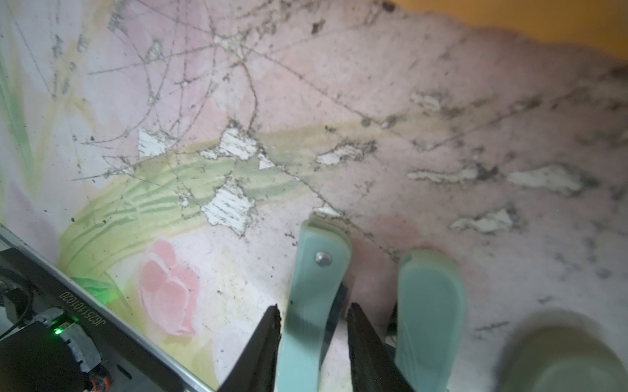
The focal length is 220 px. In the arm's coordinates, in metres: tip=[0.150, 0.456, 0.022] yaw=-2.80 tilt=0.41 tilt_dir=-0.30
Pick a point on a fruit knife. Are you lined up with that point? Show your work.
Fruit knife: at (316, 271)
Going straight down, the gripper lands at: (312, 317)
Error right in the picture: about 0.003 m
Error up in the picture: about 0.022 m
Picture right, in the arm's axes = (cos(yaw), sin(yaw)) = (cos(-2.80), sin(-2.80)) = (-0.942, -0.335)
Picture up, in the arm's axes = (-sin(yaw), cos(yaw)) = (0.335, -0.942)
Move = error right * picture right + error up * picture up = 0.003 * (-0.942, -0.335) + 0.022 * (0.335, -0.942) = (0.005, -0.022) m
Goal = tip + move = (0.150, 0.456) + (0.005, -0.022) = (0.155, 0.434) m
Distance to move = sqrt(0.005^2 + (-0.022)^2) = 0.023 m
Lined up (within 0.02 m)? 0.023 >= 0.02, so no
